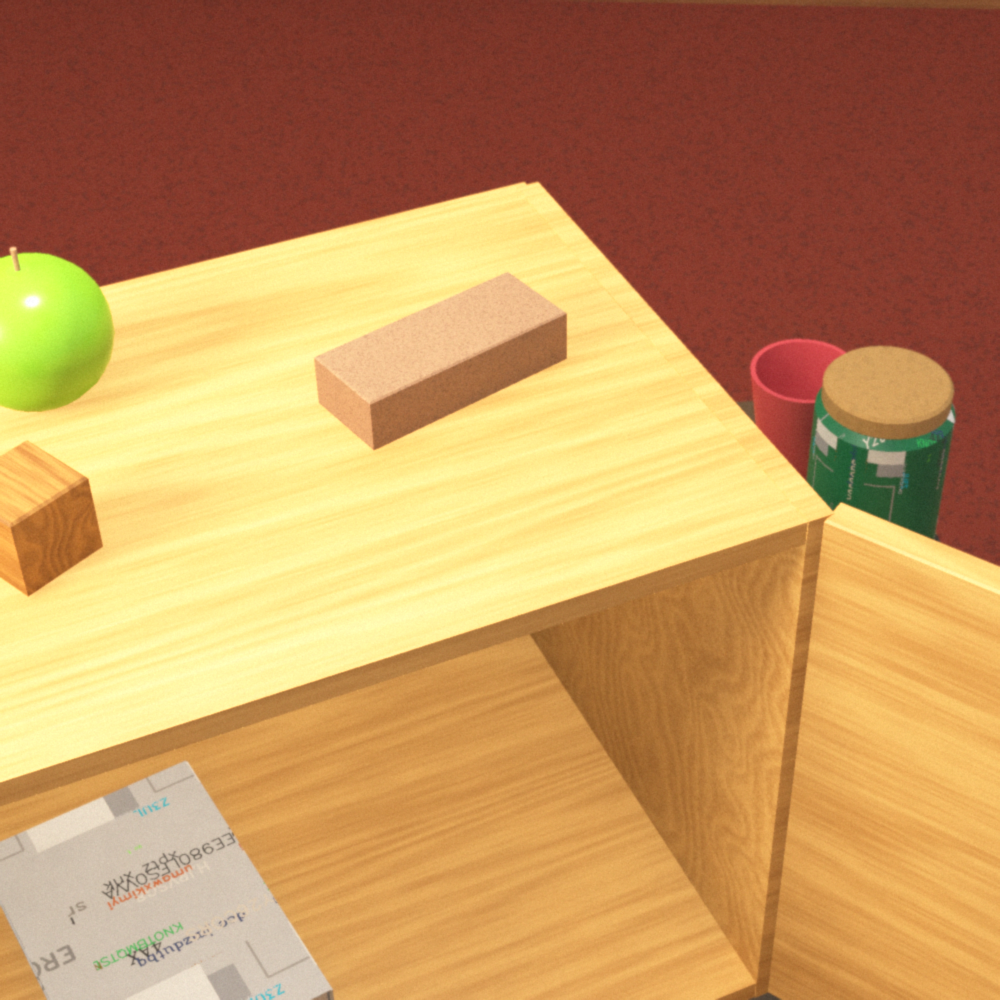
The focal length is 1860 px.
Prompt: From the camera's viewpoint, is the jar seen at [883, 436] closer in than the box seen at [440, 359]?
1) No 2) Yes
Response: 1

Prompt: depth of the block seen at [43, 518]
1) 2 ft 2) 4 ft
Response: 1

Prompt: How much extra depth does the point at [174, 224] have over the point at [515, 876]?
1) 6 ft 2) 21 ft 3) 12 ft
Response: 1

Prompt: the point at [982, 34] further from lens than the point at [815, 364]
1) No 2) Yes
Response: 2

Prompt: How far away from the viewer does the point at [978, 396] sit?
1) 13 ft 2) 8 ft
Response: 2

